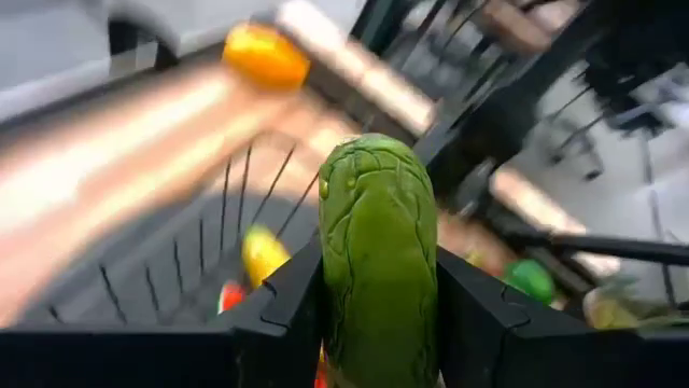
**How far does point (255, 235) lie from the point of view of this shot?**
~36.3 cm

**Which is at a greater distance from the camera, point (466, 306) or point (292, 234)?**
point (292, 234)

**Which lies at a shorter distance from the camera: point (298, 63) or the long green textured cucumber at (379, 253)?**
the long green textured cucumber at (379, 253)

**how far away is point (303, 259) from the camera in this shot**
~8.9 cm

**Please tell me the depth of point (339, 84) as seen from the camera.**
~55.3 cm

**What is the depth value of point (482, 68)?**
~261.0 cm

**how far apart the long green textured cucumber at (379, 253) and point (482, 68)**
~289.8 cm

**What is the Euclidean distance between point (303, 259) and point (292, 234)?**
~30.2 cm

